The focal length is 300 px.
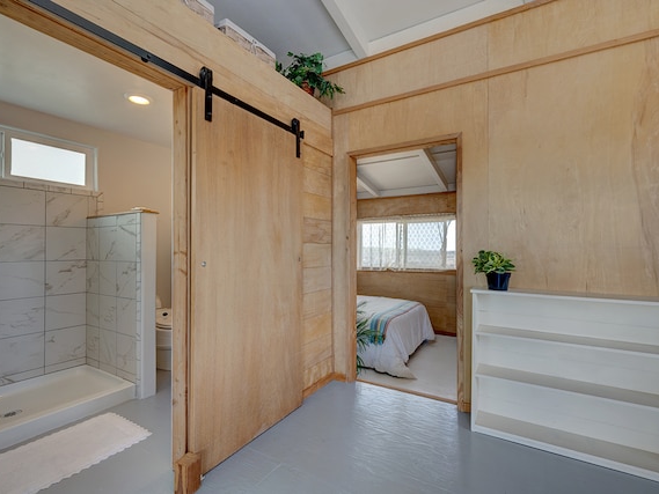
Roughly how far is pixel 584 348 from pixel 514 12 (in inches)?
87.1

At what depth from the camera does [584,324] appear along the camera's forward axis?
1.80 metres

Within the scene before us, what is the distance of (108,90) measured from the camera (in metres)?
2.38

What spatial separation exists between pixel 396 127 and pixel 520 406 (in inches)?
87.4

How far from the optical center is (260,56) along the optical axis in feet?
6.77

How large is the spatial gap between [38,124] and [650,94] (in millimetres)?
4603

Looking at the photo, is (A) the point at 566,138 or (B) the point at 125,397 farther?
(B) the point at 125,397

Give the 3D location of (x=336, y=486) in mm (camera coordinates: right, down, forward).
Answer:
(36, 1176, 1464)

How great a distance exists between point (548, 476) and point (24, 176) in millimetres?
4413

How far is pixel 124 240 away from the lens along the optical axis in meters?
2.61

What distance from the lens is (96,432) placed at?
197cm

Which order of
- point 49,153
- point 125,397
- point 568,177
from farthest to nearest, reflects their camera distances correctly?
point 49,153, point 125,397, point 568,177

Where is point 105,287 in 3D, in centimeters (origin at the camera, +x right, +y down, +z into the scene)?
(-204, 37, 278)

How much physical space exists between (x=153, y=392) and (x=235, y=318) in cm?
143

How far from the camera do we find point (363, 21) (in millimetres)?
2389

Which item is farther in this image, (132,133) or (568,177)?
(132,133)

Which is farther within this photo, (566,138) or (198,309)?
(566,138)

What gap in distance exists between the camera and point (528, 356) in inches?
77.0

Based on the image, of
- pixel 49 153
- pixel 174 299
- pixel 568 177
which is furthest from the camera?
pixel 49 153

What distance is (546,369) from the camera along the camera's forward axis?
191cm

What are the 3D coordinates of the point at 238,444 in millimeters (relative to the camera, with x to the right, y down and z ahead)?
(-529, 1150, 1746)

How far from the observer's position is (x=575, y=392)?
165cm

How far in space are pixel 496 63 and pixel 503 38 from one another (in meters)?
0.16
